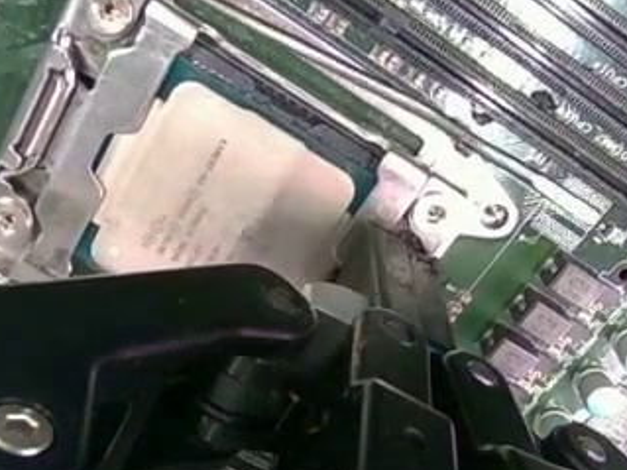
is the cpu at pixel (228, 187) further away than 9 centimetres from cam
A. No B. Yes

B

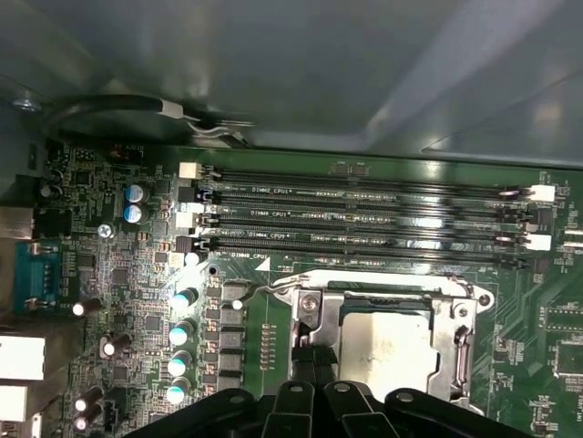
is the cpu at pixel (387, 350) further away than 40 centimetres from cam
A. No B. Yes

A

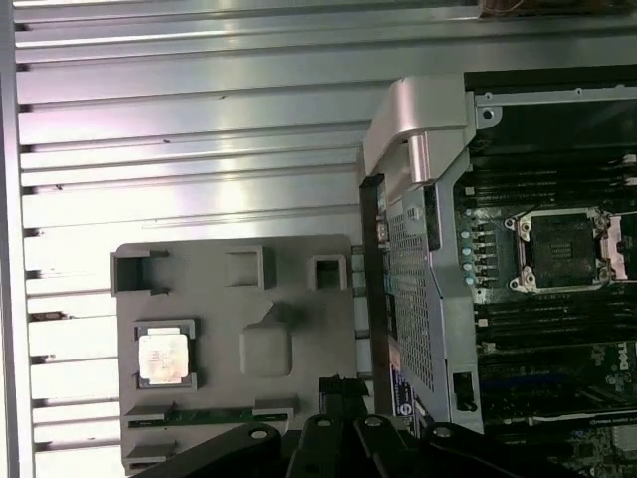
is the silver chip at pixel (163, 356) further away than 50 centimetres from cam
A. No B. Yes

A

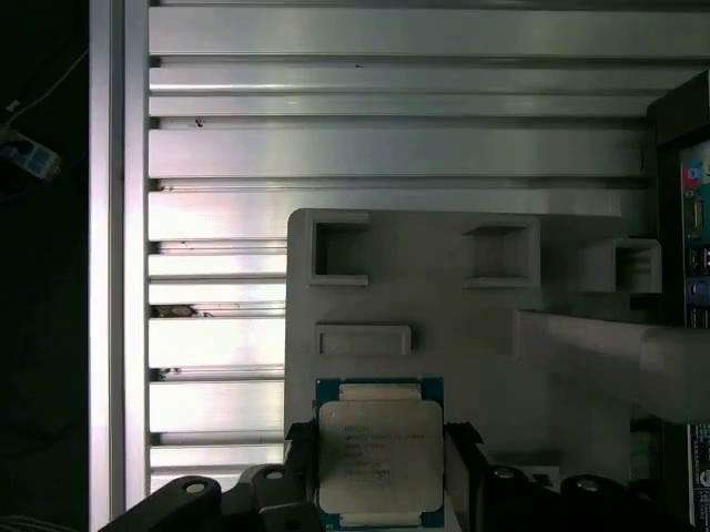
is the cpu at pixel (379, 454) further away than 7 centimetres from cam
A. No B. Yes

B

